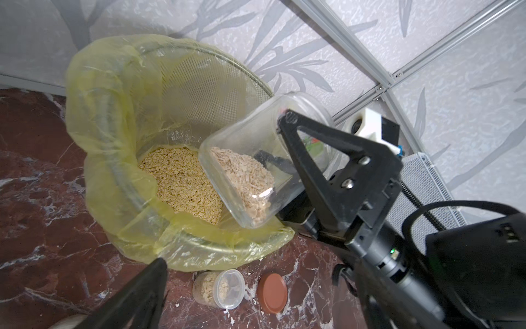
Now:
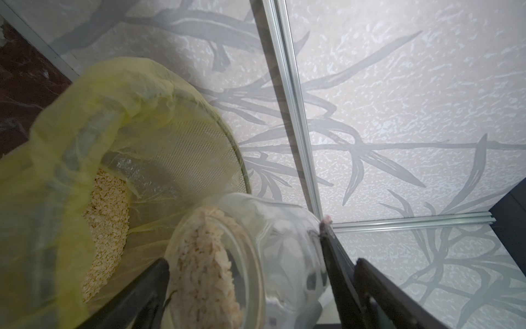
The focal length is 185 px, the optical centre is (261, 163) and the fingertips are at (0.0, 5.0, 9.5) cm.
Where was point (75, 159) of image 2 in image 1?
[105, 136]
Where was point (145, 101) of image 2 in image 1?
[119, 73]
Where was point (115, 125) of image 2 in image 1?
[114, 104]
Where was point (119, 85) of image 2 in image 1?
[93, 75]
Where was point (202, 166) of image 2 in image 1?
[221, 99]
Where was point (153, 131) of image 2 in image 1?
[163, 96]
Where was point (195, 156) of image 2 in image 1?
[210, 95]
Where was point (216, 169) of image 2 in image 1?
[231, 93]
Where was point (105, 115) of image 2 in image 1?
[101, 101]
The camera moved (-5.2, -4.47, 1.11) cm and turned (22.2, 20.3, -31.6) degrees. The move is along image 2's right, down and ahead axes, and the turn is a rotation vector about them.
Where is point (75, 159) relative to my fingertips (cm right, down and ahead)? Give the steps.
In image 1: (105, 136)
Lens distortion: small
Without the rotation = (105, 136) rotated by (-22.2, -20.3, 31.6) degrees = (6, 81)
Disparity in y = 81 − 159 = -78 px
Pixels from centre = 81 − 163 = -82 px
Depth = (focal length × move down − pixels from centre × move ahead) / disparity = (185 × (-4.47) − (-82) × 1.11) / (-78) = (-826.95 − (-91.02)) / (-78) = -735.93 / (-78) = 9.4 cm
Right of the camera = (x − centre x) × depth / focal length = (75 − 261) × 9.4 / 185 = -9.5 cm
Down from the camera = (y − centre y) × depth / focal length = (159 − 163) × 9.4 / 185 = -0.2 cm
Offset = (right, down, depth) − fingertips = (-9.5, -0.2, 9.4) − (0.0, 5.0, 9.5) = (-9.5, -5.2, -0.1) cm
Between the fingers? no
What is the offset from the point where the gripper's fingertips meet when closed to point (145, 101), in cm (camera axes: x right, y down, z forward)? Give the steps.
In image 1: (119, 73)
Lens distortion: small, but non-square pixels can throw off triangulation
Depth by eye ≈ 14.0 cm
Right of the camera ≈ -8.8 cm
Down from the camera ≈ -4.4 cm
Offset = (right, down, depth) − fingertips = (-8.8, -4.4, 14.0) − (0.0, 5.0, 9.5) = (-8.8, -9.4, 4.5) cm
Between the fingers? no
